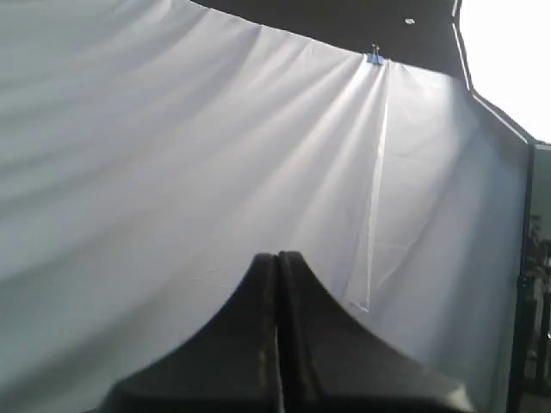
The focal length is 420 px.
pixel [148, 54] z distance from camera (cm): 100.6
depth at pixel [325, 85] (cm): 115.3
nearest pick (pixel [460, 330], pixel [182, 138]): pixel [182, 138]
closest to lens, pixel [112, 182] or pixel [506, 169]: pixel [112, 182]
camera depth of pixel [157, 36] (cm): 101.7
